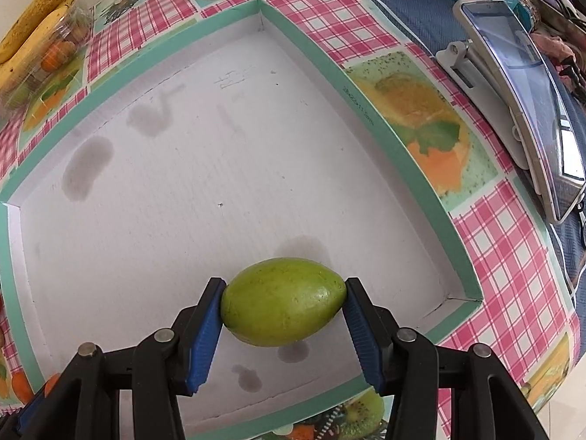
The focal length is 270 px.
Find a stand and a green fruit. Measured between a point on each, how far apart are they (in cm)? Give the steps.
Stand: at (493, 105), depth: about 13.6 cm
Green fruit: at (283, 300), depth: about 9.4 cm
Difference in the image plane: about 18.7 cm
Depth difference = 13.6 - 9.4 = 4.2 cm
Distance = sqrt(difference in the image plane^2 + depth difference^2) = sqrt(18.7^2 + 4.2^2) = 19.2 cm
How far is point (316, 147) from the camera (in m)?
0.144
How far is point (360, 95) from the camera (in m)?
0.118
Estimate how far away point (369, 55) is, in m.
0.159
